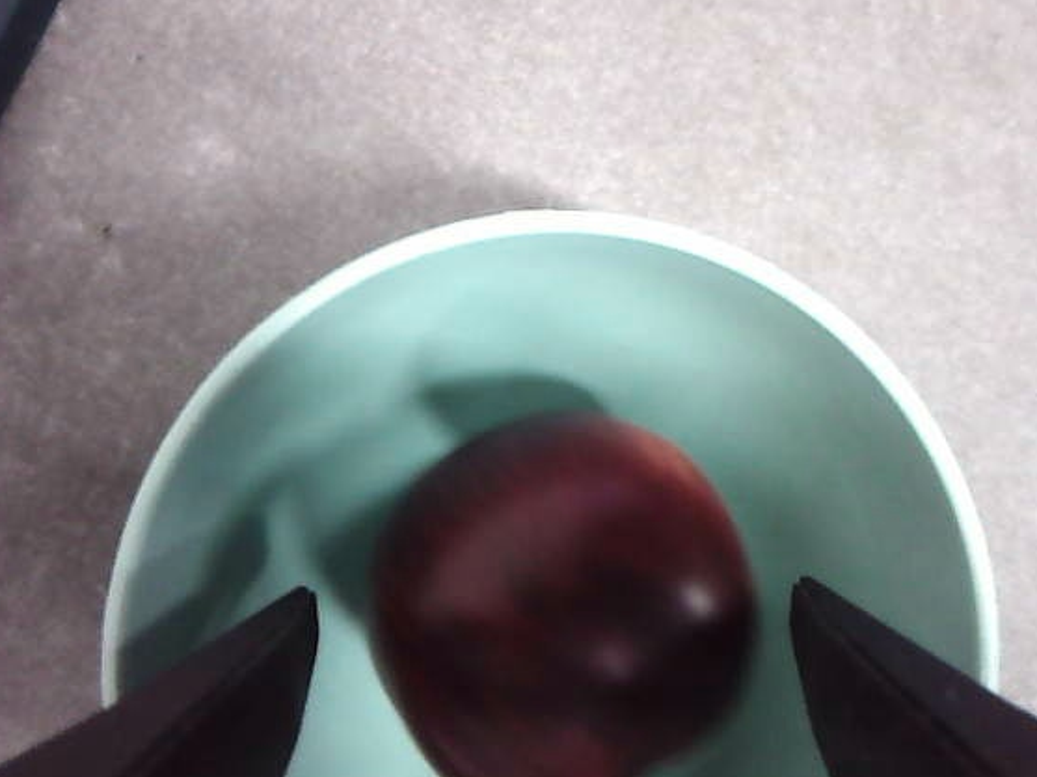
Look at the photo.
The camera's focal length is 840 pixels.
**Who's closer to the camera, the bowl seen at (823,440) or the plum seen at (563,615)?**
The plum.

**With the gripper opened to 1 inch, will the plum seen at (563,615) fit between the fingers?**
No.

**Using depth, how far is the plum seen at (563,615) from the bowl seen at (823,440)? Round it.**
0.06 meters.

